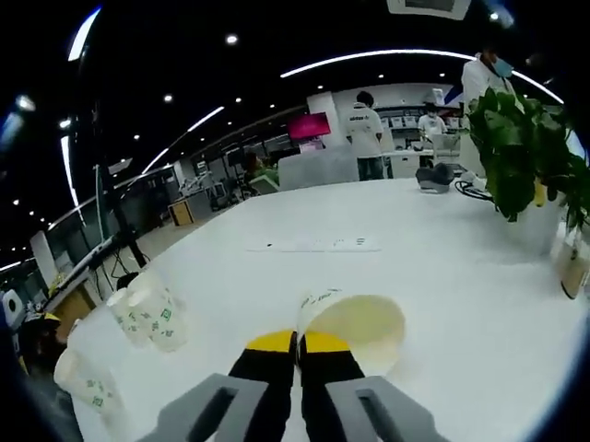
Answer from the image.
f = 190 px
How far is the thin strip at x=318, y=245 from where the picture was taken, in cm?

39.5 centimetres.

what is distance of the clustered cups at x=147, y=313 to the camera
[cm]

18.5 centimetres.

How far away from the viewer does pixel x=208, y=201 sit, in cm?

504.1 centimetres.

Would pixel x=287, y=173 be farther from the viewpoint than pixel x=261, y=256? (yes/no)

Yes.

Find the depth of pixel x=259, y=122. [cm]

490.8 centimetres.

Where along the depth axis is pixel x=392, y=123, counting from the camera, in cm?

354.1 centimetres.

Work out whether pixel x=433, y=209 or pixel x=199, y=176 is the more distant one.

Pixel x=199, y=176.

